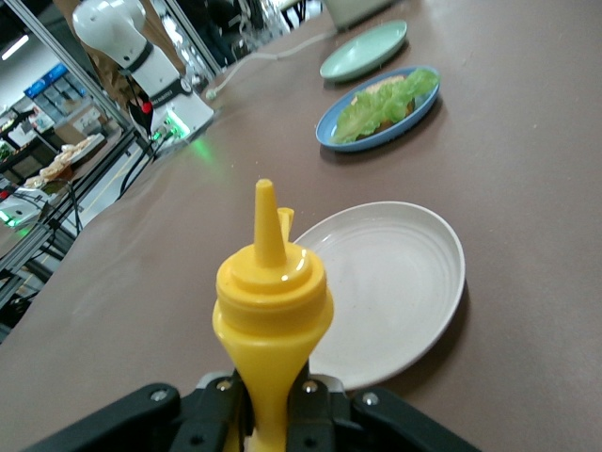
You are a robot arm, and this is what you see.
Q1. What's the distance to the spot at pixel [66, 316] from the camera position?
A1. 64 centimeters.

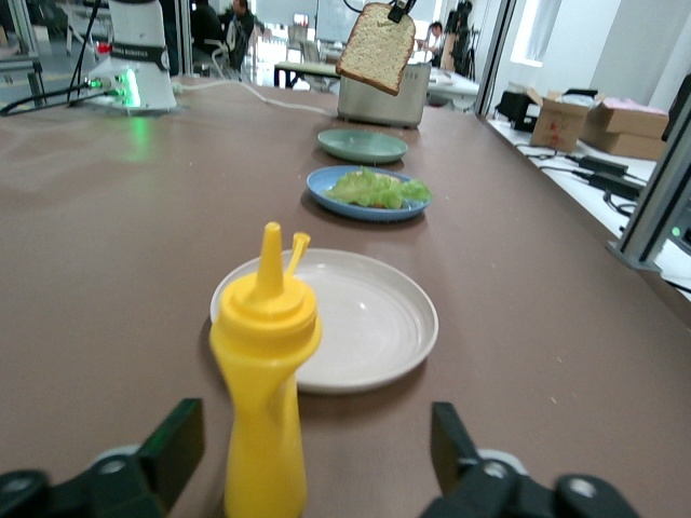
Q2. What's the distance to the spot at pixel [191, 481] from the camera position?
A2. 24 centimeters.

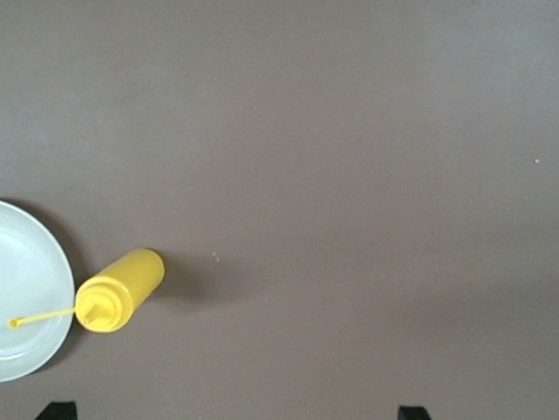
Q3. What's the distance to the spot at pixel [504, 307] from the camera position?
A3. 59 centimeters.

